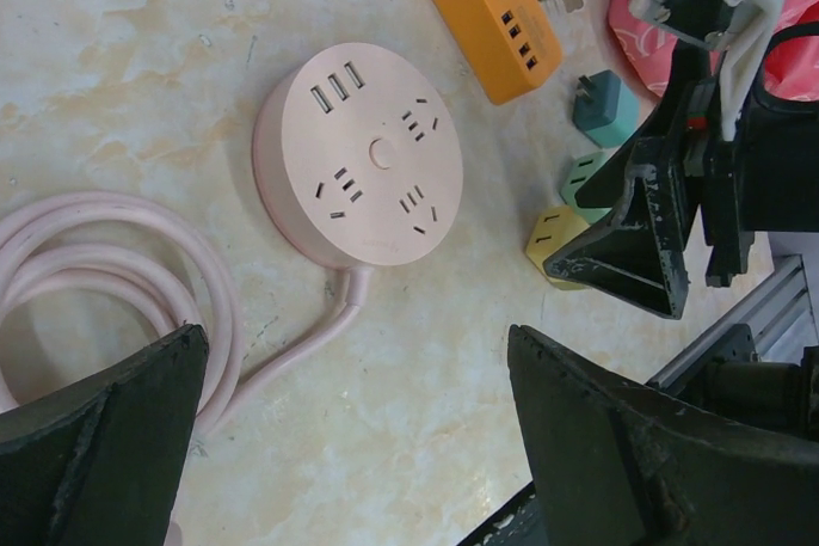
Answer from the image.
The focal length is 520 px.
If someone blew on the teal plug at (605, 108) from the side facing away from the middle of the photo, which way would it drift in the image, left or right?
left
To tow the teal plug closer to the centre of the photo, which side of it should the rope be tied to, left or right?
left
